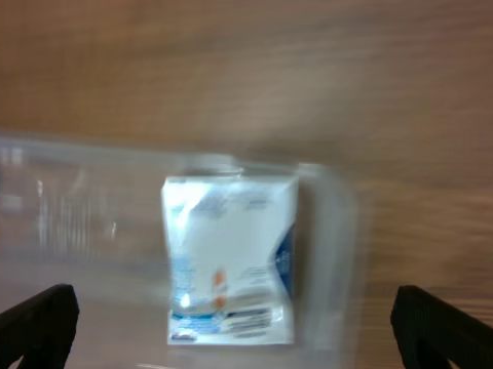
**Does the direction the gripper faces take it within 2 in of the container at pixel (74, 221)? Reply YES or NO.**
NO

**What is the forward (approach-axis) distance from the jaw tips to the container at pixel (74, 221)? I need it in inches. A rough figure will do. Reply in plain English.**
Along the tool axis, the container at pixel (74, 221) sits beyond the tool tip by 6 in.

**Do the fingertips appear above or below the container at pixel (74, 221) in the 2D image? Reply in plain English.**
In the 2D image, the fingertips are below the container at pixel (74, 221).

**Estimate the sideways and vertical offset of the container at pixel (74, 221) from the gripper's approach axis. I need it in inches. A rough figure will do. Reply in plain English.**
The sideways and vertical offset from the gripper's axis to the container at pixel (74, 221) is 5 in to the left and 3 in down.

